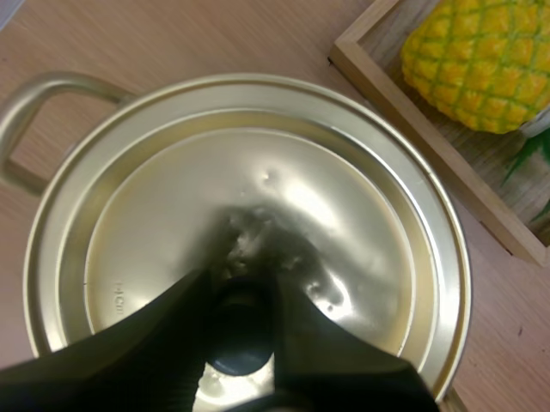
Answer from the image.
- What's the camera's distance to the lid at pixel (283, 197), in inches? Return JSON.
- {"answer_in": 5.0}
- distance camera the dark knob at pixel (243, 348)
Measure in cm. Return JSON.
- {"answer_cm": 11.0}
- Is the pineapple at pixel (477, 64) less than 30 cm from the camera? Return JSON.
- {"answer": true}
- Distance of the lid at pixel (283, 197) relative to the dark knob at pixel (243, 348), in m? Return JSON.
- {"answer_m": 0.055}
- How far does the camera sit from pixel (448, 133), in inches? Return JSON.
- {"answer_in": 7.3}
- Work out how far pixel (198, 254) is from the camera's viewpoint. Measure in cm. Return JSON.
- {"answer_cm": 13.2}
